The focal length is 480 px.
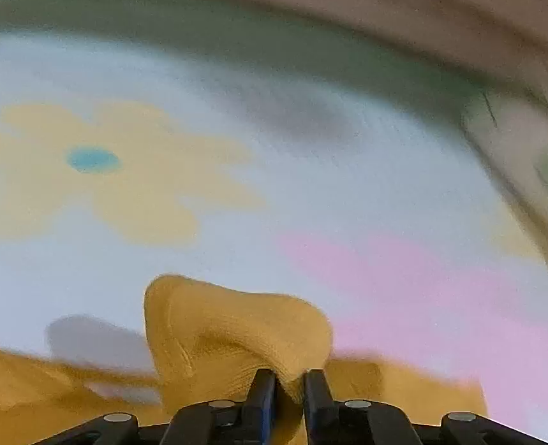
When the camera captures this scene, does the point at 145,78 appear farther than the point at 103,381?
Yes

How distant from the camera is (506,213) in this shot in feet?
1.786

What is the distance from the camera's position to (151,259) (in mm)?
328

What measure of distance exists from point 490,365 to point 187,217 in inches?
10.38

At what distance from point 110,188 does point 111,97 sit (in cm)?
16.8

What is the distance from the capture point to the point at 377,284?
37.2 cm

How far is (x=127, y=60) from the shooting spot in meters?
0.575

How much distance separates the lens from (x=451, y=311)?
1.214ft

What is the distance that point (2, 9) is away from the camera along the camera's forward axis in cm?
63.3

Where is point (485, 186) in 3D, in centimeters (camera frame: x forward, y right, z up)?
(58.6, 27.6, 5.3)

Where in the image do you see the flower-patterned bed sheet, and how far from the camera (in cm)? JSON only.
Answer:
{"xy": [182, 64], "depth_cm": 60.6}

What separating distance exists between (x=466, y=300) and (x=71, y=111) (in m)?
0.421

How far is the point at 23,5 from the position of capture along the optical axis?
660 millimetres

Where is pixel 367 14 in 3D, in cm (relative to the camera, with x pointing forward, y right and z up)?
(83.6, 17.0, 39.8)

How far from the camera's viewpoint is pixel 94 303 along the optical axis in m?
0.284

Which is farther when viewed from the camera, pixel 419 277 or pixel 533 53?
pixel 533 53

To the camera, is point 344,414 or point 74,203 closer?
point 344,414

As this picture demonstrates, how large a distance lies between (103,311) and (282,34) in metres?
0.657
